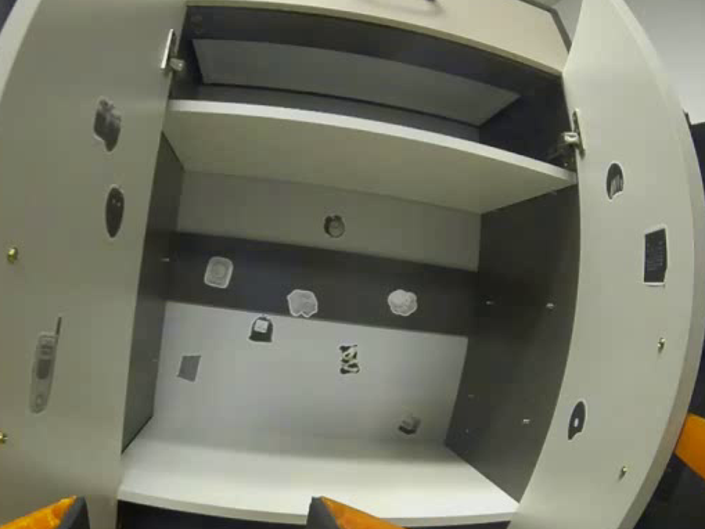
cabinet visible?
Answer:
yes
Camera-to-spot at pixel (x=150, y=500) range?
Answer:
327 mm
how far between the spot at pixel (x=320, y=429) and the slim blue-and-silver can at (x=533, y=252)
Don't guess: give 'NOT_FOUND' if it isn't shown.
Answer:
NOT_FOUND
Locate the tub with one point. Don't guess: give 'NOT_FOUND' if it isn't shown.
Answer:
NOT_FOUND
